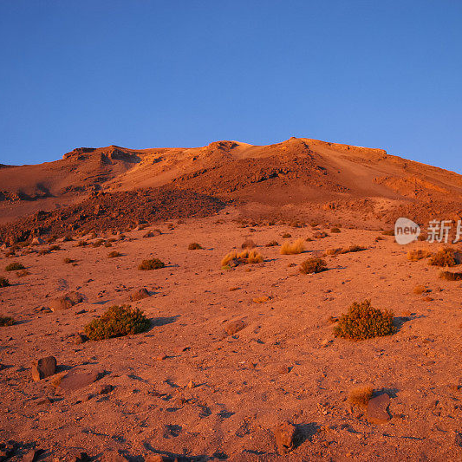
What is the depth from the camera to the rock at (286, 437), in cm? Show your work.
Opposite edges: (285, 421), (285, 453)
Physical span across the view ≈ 35.0 cm
Apparent span = 453 - 421 = 32 px
Focal length ≈ 360 px
Distance = focal length · physical span / apparent span = 360 · 35.0 / 32 = 393.8 cm
